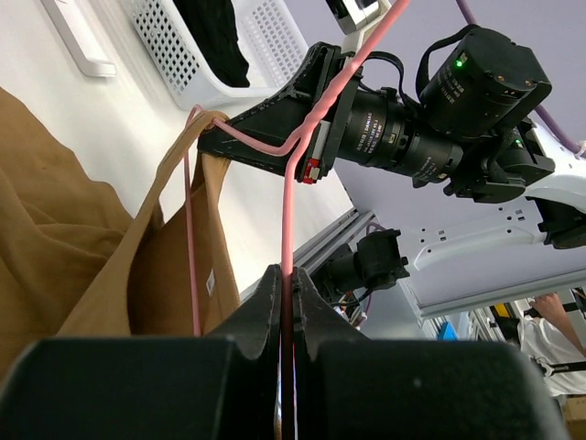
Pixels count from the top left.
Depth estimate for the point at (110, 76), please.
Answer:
about 42.6 centimeters
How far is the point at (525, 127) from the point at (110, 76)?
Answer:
about 45.6 centimeters
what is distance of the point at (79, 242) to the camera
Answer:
about 33.0 centimeters
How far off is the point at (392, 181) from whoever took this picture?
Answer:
about 87.5 centimeters
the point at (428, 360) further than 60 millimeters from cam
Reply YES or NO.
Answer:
NO
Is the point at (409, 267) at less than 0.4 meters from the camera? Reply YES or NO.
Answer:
NO
